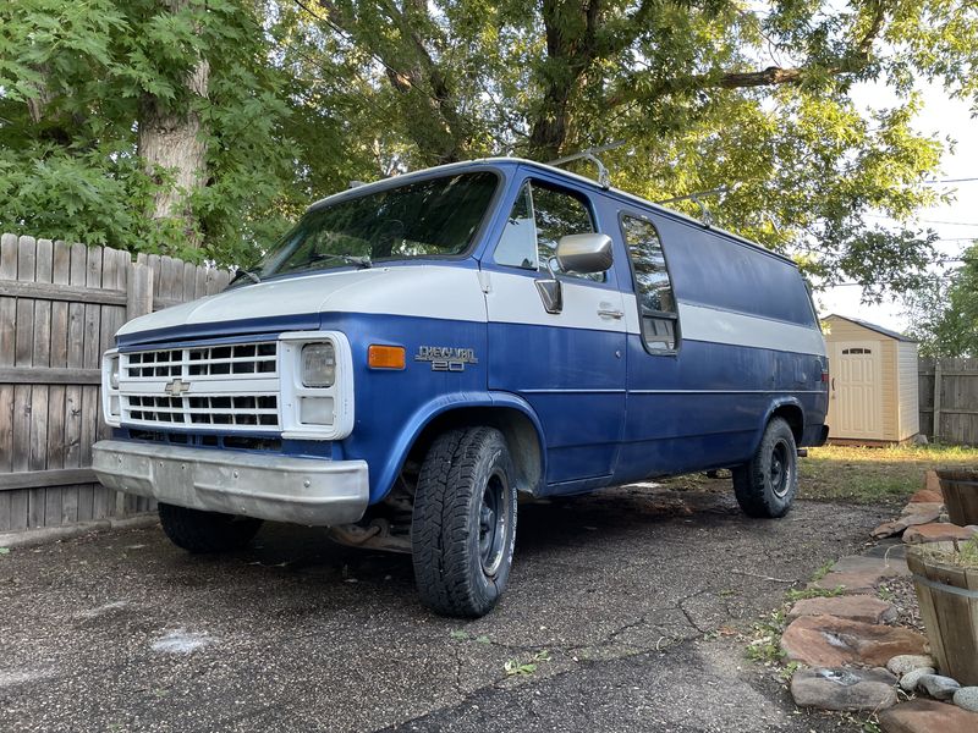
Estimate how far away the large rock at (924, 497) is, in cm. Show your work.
Edges: (909, 498), (942, 499)
True size ≈ 27.2 cm
Size in the image = √((942 - 909)² + (499 - 498)²) = 33 px
Focal length ≈ 770 px
Depth = focal length · true size / size in the image = 770 · 27.2 / 33 = 634.7 cm
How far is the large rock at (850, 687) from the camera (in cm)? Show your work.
Edges: (790, 689), (896, 689)
True size ≈ 37.8 cm
Size in the image = 896 - 790 = 106 px
Depth = focal length · true size / size in the image = 770 · 37.8 / 106 = 274.6 cm
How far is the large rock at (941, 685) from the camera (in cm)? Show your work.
Edges: (918, 680), (955, 692)
True size ≈ 13.5 cm
Size in the image = √((955 - 918)² + (692 - 680)²) = 39 px
Depth = focal length · true size / size in the image = 770 · 13.5 / 39 = 266.5 cm
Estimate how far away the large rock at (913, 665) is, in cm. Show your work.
Edges: (886, 666), (932, 661)
True size ≈ 17.4 cm
Size in the image = √((932 - 886)² + (666 - 661)²) = 46 px
Depth = focal length · true size / size in the image = 770 · 17.4 / 46 = 291.3 cm
